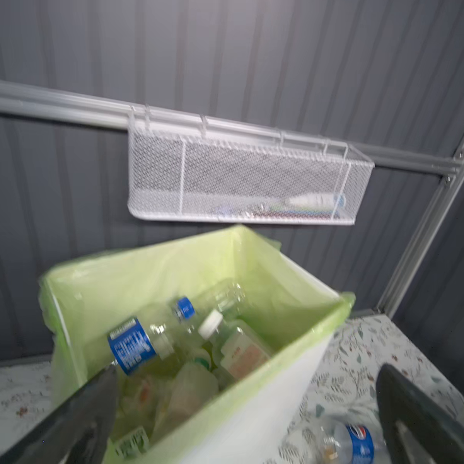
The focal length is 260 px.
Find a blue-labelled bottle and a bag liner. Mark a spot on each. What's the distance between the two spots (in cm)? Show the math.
Blue-labelled bottle: at (132, 345), depth ≈ 33.7 cm
Bag liner: at (156, 265), depth ≈ 36.6 cm
Gap across the image ≈ 9.6 cm
Depth gap = 36.6 − 33.7 = 2.9 cm
Distance = √(gap across the image² + depth gap²) = √(9.6² + 2.9²) = 10.0 cm
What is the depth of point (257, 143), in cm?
46.1
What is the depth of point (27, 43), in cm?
33.1
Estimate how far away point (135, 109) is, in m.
0.38
